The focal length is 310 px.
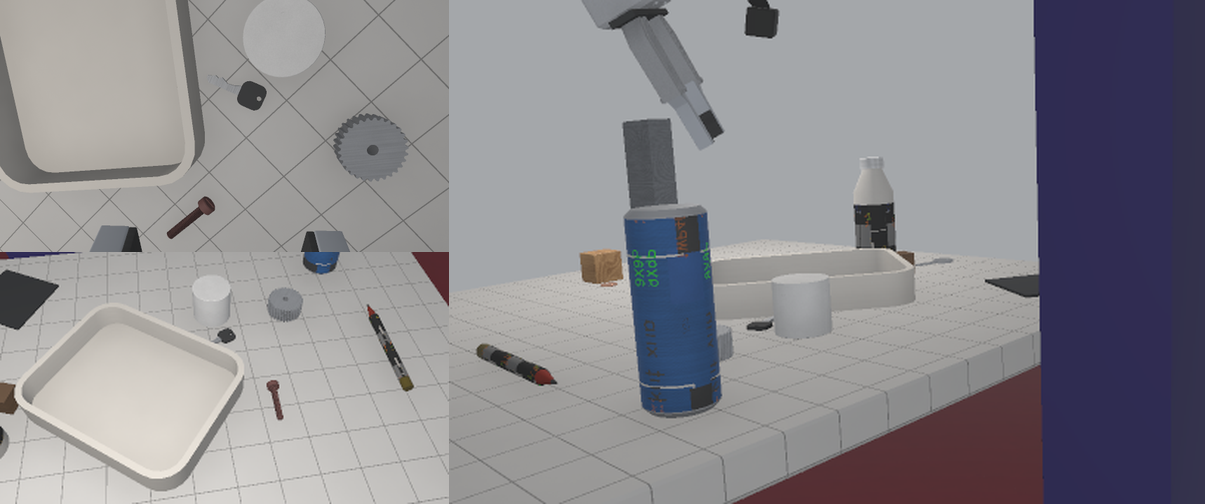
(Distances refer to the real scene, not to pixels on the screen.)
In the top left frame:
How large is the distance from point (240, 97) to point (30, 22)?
7.74 inches

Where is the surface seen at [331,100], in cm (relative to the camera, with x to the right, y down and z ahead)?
(8.5, -2.0, 24.9)

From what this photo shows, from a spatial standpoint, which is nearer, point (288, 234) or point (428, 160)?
point (428, 160)

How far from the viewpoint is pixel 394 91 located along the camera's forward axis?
240mm

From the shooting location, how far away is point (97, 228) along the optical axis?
1.004 feet

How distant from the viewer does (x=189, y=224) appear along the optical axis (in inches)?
11.37

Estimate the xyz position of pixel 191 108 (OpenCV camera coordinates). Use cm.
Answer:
(-2.5, -1.3, 23.5)

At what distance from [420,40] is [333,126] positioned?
8.8 cm

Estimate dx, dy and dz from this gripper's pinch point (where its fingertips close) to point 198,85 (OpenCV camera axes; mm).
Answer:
(-21, -69, 171)

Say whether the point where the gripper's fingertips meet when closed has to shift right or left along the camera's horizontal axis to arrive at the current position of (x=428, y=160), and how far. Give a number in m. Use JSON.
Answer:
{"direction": "right", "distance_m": 0.161}

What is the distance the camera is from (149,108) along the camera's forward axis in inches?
10.70

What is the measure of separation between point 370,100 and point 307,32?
8.8 cm

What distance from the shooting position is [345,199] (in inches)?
10.27

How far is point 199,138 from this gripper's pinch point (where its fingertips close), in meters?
0.162

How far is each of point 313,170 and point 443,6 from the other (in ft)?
0.502

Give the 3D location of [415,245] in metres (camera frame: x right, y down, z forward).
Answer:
(0.157, 0.099, 0.258)

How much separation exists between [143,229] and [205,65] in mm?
165

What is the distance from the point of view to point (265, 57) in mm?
204

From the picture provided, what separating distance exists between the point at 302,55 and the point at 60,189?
0.222 meters

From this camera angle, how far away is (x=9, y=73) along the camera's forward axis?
0.945ft

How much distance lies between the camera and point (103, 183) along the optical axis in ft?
0.842

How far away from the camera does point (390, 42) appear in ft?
0.769

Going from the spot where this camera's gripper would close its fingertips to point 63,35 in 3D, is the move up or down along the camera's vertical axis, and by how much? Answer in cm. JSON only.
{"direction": "up", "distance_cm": 11.4}

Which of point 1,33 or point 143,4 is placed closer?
point 143,4
